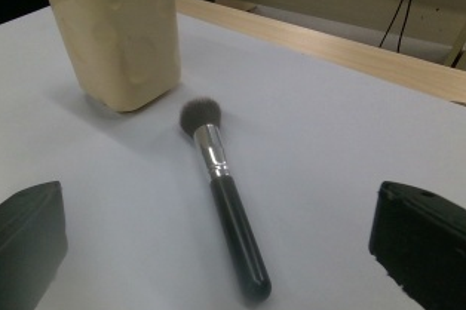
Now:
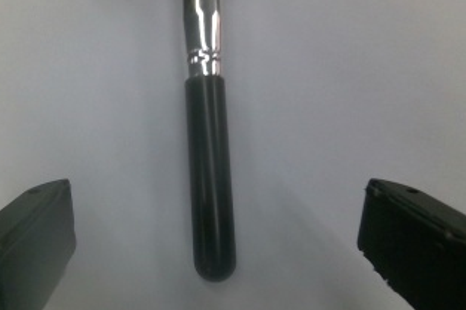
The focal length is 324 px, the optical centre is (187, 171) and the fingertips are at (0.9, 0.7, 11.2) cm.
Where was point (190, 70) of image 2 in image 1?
[211, 176]
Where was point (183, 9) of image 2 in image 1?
[199, 148]
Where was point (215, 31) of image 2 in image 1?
[221, 155]
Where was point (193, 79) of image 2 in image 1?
[213, 180]
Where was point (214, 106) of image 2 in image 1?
[230, 190]
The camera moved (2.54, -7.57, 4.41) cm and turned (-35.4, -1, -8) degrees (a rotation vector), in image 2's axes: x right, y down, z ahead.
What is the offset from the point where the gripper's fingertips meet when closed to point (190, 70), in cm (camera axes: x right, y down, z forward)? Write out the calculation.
In image 1: (211, 176)
Lens distortion: small
With the camera's turn undone = (211, 176) rotated by (35.4, 1, 8) degrees = (238, -46)
Parallax in y = -46 − 70 = -116 px
Pixels from centre = -46 − 171 = -217 px
Depth = (focal length × move down − pixels from centre × move ahead) ÷ parallax = (324 × (-7.57) − (-217) × 4.41) ÷ (-116) = (-2452.68 − (-956.97)) ÷ (-116) = -1495.71 ÷ (-116) = 12.9 cm
Right of the camera = (x − centre x) × depth ÷ focal length = (190 − 187) × 12.9 ÷ 324 = 0.1 cm
Down from the camera = (y − centre y) × depth ÷ focal length = (70 − 171) × 12.9 ÷ 324 = -4.0 cm
Offset = (right, down, depth) − fingertips = (0.1, -4.0, 12.9) − (0.9, 0.7, 11.2) = (-0.8, -4.7, 1.7) cm
Between the fingers? no
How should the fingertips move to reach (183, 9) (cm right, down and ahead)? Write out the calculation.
In image 1: (199, 148)
Lens distortion: small
With the camera's turn undone = (199, 148) rotated by (35.4, 1, 8) degrees = (230, -92)
Parallax in y = -92 − 9 = -101 px
Pixels from centre = -92 − 171 = -263 px
Depth = (focal length × move down − pixels from centre × move ahead) ÷ parallax = (324 × (-7.57) − (-263) × 4.41) ÷ (-101) = (-2452.68 − (-1159.83)) ÷ (-101) = -1292.85 ÷ (-101) = 12.8 cm
Right of the camera = (x − centre x) × depth ÷ focal length = (183 − 187) × 12.8 ÷ 324 = -0.2 cm
Down from the camera = (y − centre y) × depth ÷ focal length = (9 − 171) × 12.8 ÷ 324 = -6.4 cm
Offset = (right, down, depth) − fingertips = (-0.2, -6.4, 12.8) − (0.9, 0.7, 11.2) = (-1.1, -7.1, 1.6) cm
Between the fingers? no
